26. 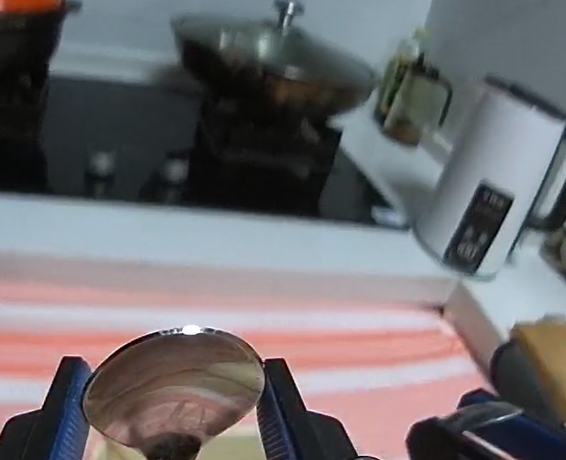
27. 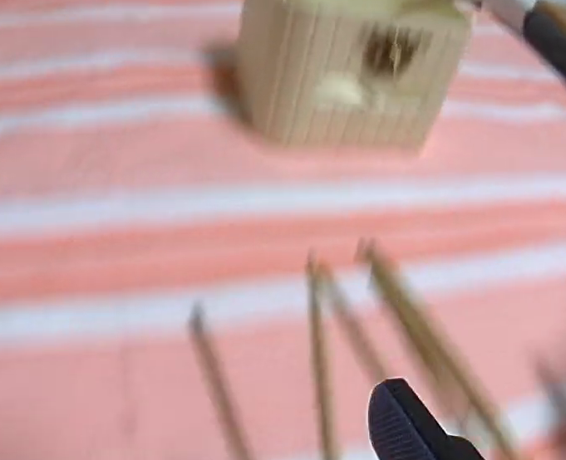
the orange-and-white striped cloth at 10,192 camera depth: 12.2 inches
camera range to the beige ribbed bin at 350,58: 13.5 inches
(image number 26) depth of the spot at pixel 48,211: 19.6 inches
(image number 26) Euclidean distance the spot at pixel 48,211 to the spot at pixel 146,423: 17.7 inches
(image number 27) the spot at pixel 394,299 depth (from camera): 12.6 inches
